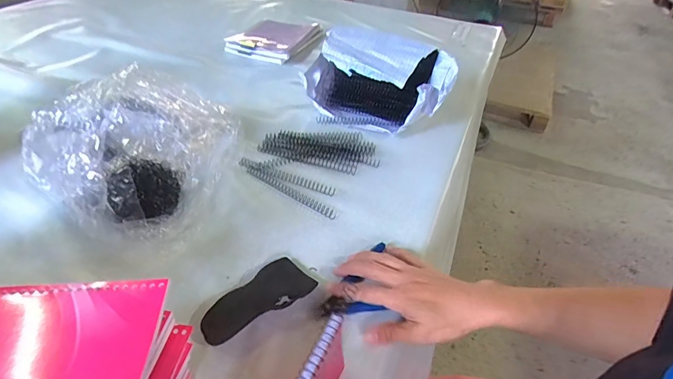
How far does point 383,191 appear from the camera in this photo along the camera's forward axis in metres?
0.555

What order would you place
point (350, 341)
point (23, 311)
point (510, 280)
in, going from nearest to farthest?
point (23, 311), point (350, 341), point (510, 280)

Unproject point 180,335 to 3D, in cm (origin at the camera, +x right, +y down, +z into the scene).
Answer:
(-11.6, 10.8, 29.0)

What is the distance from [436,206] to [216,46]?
701 mm

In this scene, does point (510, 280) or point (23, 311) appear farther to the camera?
point (510, 280)

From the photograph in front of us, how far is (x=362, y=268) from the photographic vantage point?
42.2cm

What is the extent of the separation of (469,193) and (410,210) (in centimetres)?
123.4

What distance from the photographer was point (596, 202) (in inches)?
67.49

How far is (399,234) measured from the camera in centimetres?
50.0

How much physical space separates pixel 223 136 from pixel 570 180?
1.796m

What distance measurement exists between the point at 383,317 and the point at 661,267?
161.0cm

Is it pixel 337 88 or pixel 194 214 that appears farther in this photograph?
pixel 337 88

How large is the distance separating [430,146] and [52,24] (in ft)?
3.283

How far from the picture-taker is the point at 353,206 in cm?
52.7

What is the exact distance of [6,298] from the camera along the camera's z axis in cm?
27.6

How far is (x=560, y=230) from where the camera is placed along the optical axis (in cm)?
159.8

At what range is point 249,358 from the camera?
14.76 inches

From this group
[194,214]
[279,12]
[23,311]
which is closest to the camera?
[23,311]

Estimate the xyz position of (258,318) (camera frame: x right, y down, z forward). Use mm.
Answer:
(-78, 130, 393)

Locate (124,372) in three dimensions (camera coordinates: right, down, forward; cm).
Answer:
(-13.1, 11.3, 24.3)

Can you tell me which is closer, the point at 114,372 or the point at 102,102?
the point at 114,372

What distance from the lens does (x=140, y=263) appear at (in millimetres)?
424

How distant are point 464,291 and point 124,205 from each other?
1.327 ft
